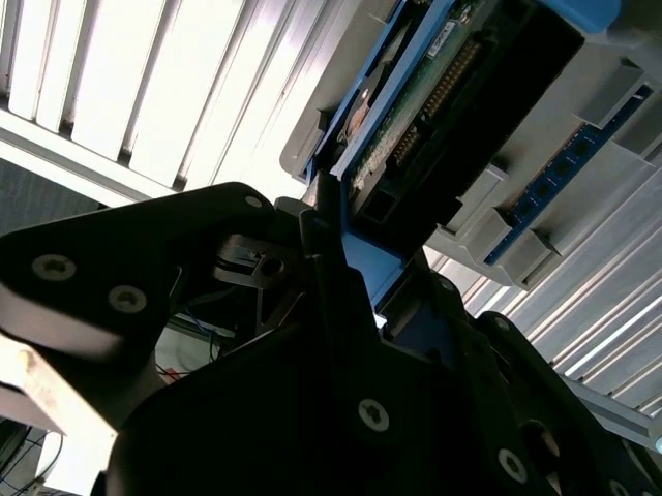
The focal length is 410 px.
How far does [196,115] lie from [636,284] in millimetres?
357

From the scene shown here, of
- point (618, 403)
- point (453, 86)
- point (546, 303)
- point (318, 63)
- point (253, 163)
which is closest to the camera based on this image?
point (453, 86)

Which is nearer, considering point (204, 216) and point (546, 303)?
point (204, 216)

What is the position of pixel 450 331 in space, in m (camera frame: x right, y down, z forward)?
(0.028, 0.019, 0.093)

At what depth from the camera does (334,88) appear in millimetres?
246

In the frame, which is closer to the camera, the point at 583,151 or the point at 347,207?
the point at 347,207

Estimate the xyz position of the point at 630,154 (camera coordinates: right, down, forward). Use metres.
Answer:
(0.193, -0.059, 0.260)

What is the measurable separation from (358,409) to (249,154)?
0.235 metres

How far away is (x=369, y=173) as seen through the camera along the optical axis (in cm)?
12.9

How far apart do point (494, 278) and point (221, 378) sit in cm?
28.9

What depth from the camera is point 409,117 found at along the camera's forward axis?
11.5cm

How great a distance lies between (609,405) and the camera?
15.73 inches

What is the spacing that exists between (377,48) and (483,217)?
0.137 meters

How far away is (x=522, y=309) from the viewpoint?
1.110 feet

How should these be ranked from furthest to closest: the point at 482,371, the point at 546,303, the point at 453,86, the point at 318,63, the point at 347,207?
the point at 546,303, the point at 318,63, the point at 347,207, the point at 453,86, the point at 482,371

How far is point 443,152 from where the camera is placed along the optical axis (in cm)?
11.2

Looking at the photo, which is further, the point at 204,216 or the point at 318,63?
the point at 318,63

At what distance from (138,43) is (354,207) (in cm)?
19.6

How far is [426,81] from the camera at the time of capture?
11.3cm

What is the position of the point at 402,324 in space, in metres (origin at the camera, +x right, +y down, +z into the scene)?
(0.021, 0.023, 0.118)

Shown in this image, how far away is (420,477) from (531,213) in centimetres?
24.1

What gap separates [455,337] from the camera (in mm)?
91

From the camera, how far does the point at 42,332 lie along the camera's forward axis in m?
0.063
